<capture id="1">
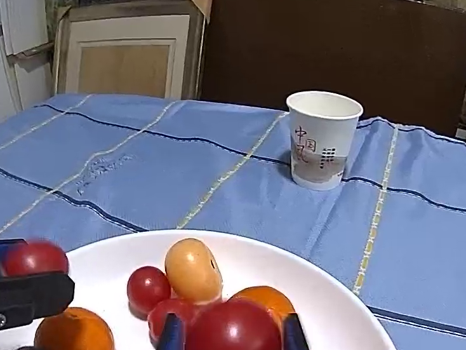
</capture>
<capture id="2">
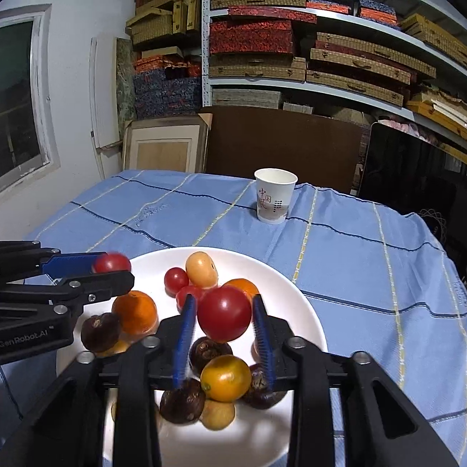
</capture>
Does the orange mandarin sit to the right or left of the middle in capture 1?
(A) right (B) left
B
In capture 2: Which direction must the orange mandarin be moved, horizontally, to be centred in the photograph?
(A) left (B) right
B
